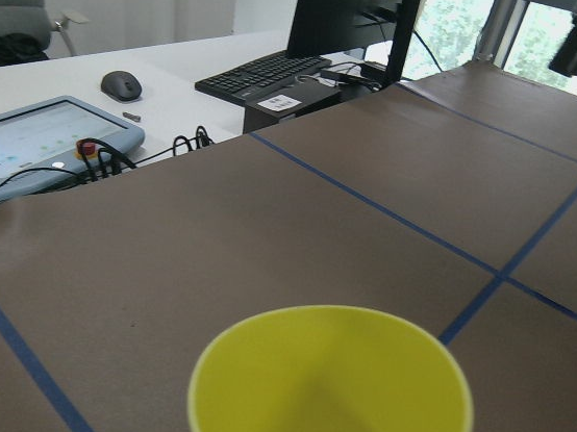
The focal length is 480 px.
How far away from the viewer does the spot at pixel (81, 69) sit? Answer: Maybe 107.1 cm.
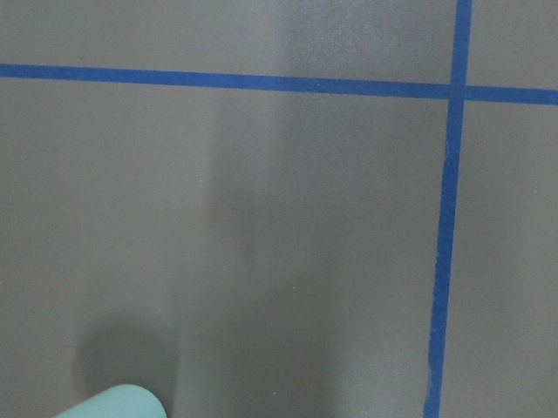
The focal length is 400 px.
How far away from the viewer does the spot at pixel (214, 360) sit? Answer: Maybe 28.3 cm.
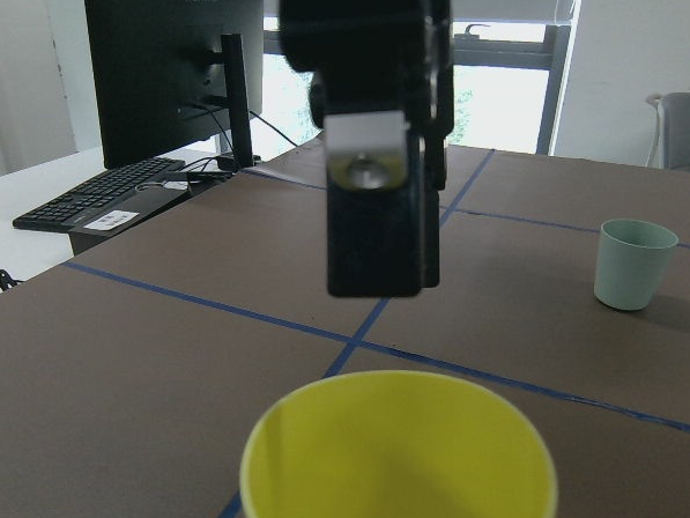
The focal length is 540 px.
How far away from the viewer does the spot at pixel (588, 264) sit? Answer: Maybe 69.6 cm.
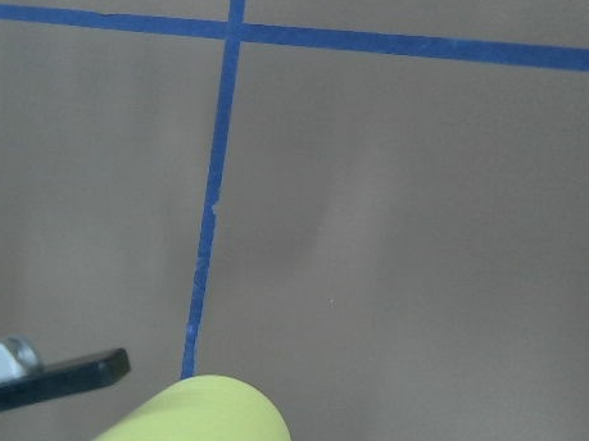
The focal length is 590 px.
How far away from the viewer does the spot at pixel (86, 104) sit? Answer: Maybe 39.0 cm.
